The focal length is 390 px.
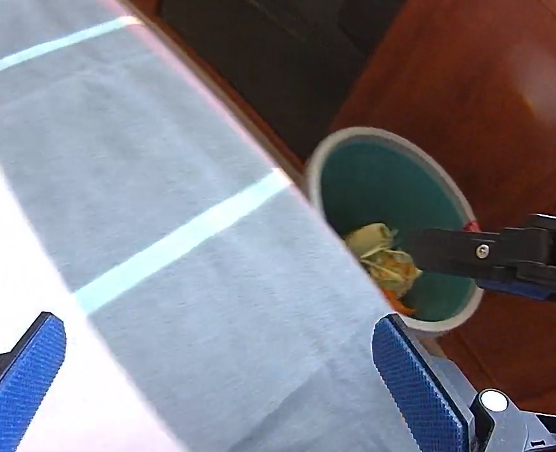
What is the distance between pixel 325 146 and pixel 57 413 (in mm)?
320

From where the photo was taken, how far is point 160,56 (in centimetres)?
28.9

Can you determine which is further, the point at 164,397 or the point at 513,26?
the point at 513,26

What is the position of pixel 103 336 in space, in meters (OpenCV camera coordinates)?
(-0.086, 0.057, 0.176)

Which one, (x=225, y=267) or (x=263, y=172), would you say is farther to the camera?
(x=263, y=172)

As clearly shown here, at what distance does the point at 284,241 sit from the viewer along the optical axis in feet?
0.794

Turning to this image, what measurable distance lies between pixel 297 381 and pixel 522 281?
4.96 inches

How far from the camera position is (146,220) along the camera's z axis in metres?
0.216

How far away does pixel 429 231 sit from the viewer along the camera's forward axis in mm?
168

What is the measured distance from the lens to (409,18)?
1.605 feet

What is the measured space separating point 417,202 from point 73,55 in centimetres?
41.7

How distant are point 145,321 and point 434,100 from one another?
52.3 centimetres

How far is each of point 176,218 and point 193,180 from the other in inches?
1.20

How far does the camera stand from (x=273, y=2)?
2.144 feet

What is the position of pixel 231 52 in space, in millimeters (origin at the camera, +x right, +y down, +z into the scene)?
(-94, -387, 806)

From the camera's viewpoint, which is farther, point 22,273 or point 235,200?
point 235,200

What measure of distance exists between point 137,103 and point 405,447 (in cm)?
29.0

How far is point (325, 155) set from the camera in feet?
1.217

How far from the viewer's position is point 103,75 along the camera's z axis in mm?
257

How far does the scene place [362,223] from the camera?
0.546 metres

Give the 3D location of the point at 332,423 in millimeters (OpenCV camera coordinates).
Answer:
(34, 108, 196)

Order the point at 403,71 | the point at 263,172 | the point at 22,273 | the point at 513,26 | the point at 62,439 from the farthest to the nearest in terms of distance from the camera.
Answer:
1. the point at 403,71
2. the point at 513,26
3. the point at 263,172
4. the point at 22,273
5. the point at 62,439

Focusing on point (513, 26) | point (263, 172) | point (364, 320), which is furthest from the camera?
point (513, 26)
